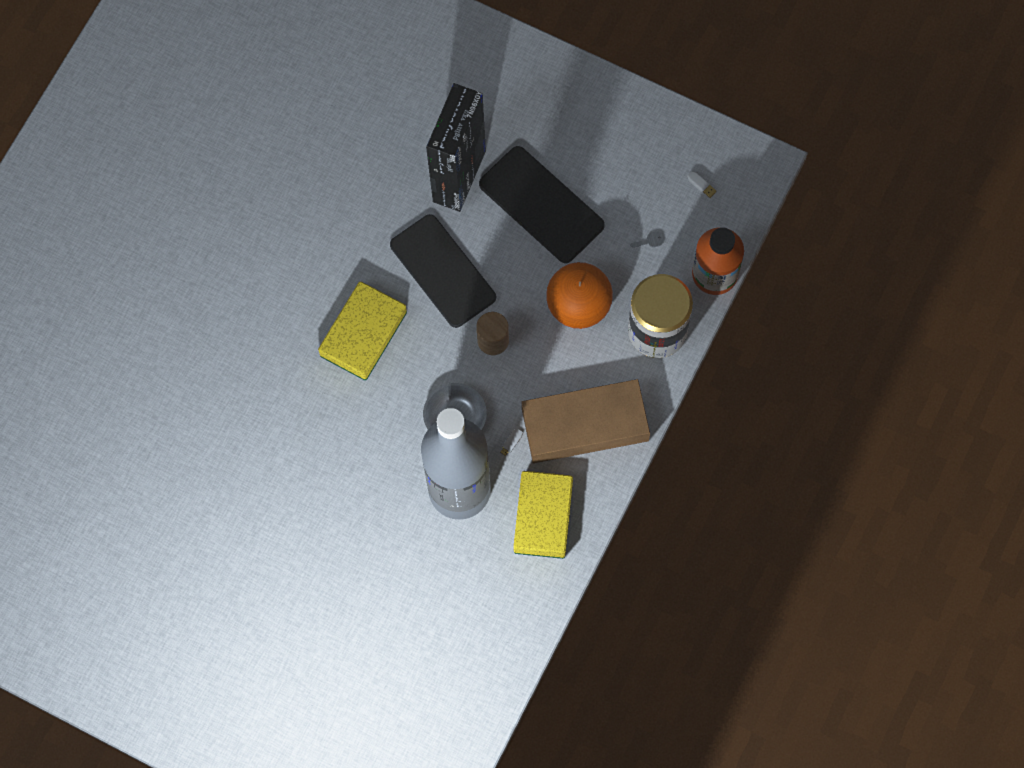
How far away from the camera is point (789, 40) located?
12.577 ft

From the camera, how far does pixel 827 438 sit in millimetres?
3630

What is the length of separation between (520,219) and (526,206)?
0.019 m

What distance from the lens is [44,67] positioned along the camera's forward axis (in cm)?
383.5

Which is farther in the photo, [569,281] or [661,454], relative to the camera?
[661,454]

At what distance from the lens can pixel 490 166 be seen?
113.53 inches

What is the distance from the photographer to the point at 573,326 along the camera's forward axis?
278.0 cm

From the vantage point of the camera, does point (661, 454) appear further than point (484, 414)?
Yes

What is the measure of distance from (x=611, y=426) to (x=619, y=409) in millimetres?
24

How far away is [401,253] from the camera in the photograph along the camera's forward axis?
9.324ft

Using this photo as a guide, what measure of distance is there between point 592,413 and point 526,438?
91 mm

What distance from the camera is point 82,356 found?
2.816 m

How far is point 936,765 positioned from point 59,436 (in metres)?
1.486

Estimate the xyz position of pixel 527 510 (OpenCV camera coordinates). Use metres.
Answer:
(0.019, 0.152, 2.717)

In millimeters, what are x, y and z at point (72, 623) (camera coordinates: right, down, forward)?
(-528, 287, 2718)

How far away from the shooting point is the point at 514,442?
277.1cm
